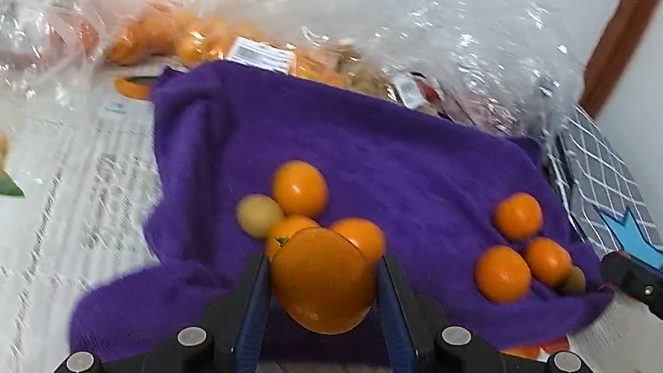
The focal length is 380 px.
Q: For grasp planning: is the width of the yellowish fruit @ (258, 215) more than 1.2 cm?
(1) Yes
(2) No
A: (1) Yes
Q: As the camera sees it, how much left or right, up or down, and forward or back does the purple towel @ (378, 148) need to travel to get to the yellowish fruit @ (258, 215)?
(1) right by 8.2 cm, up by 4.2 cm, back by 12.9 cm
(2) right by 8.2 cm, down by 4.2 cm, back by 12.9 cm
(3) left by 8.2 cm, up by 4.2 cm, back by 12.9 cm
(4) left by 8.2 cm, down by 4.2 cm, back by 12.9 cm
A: (4) left by 8.2 cm, down by 4.2 cm, back by 12.9 cm
